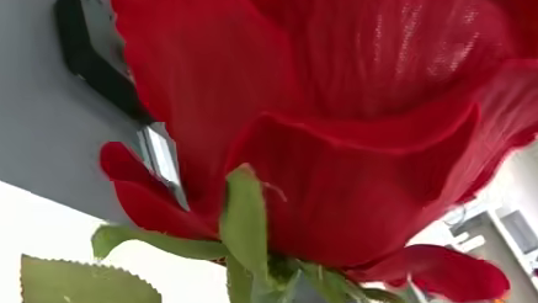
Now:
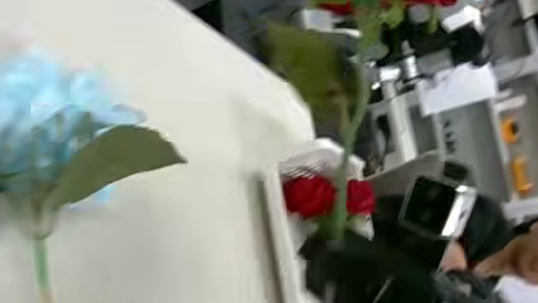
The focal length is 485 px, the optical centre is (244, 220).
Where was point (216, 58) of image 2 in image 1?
[148, 263]
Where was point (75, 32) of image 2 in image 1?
out of view
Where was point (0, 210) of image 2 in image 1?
out of view
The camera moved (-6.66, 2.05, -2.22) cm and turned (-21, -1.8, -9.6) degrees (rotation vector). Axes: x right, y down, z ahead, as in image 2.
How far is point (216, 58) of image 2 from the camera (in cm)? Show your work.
In image 1: (148, 263)
Lens distortion: small
With the camera's turn undone = (148, 263) rotated by (21, 1.8, 9.6) degrees = (170, 66)
Parallax in x = 170 − 216 = -46 px
Pixels from centre = 170 − 244 = -74 px
Depth = (focal length × move right − pixels from centre × move ahead) ÷ parallax = (485 × (-6.66) − (-74) × (-2.22)) ÷ (-46) = (-3230.1 − 164.28) ÷ (-46) = -3394.38 ÷ (-46) = 73.8 cm
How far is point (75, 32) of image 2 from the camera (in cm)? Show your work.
In image 1: out of view, so can't triangulate
Estimated depth ≈ 45.7 cm
